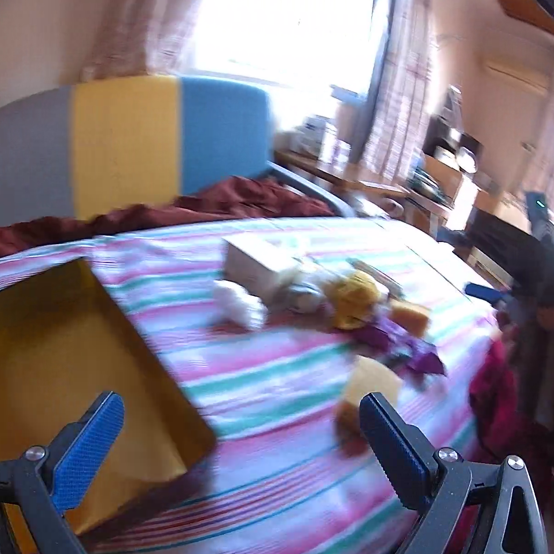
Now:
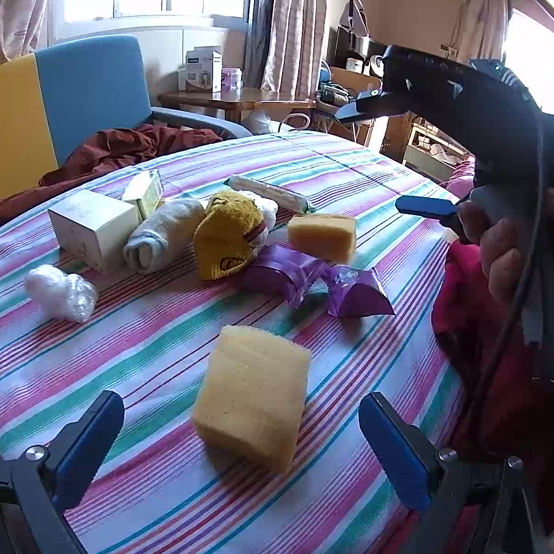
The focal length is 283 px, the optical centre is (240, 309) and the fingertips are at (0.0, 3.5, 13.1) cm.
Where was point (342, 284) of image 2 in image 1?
[420, 350]
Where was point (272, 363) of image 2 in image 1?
[385, 383]
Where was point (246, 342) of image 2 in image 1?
[372, 367]
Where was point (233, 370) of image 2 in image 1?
[366, 380]
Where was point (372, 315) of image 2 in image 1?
[434, 374]
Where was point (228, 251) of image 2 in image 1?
[354, 312]
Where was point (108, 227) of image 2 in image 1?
[282, 273]
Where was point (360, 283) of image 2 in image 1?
[432, 353]
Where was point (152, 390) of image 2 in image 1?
[303, 385]
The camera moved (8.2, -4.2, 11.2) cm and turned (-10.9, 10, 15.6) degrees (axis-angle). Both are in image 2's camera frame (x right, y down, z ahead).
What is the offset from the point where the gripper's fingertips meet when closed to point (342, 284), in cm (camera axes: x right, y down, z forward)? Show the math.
In image 1: (420, 350)
Lens distortion: large, but it mostly cancels out here
Without the rotation = (420, 350) rotated by (10.9, -10, -15.6) degrees = (355, 256)
Shift in y = 256 - 284 = -28 px
Pixels from centre = 256 - 309 = -53 px
Depth = (focal length * move down - pixels from centre * move ahead) / shift = (283 * (-4.2) - (-53) * 11.2) / (-28) = (-1188.6 - (-593.6)) / (-28) = -595 / (-28) = 21.2 cm
Right of the camera ≈ 8.0 cm
Down from the camera ≈ -2.0 cm
Offset = (right, down, depth) - fingertips = (8.0, -2.0, 21.2) - (0.0, 3.5, 13.1) = (8.0, -5.5, 8.1) cm
Between the fingers? no
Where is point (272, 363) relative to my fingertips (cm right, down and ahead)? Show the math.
In image 1: (385, 383)
Lens distortion: too large to triangulate
Depth ≈ 15.0 cm
Right of the camera = (x - centre x) * depth / focal length = (272 - 240) * 15.0 / 283 = 1.7 cm
Down from the camera = (y - centre y) * depth / focal length = (363 - 309) * 15.0 / 283 = 2.9 cm
Offset = (right, down, depth) - fingertips = (1.7, 2.9, 15.0) - (0.0, 3.5, 13.1) = (1.7, -0.6, 1.9) cm
Between the fingers? no
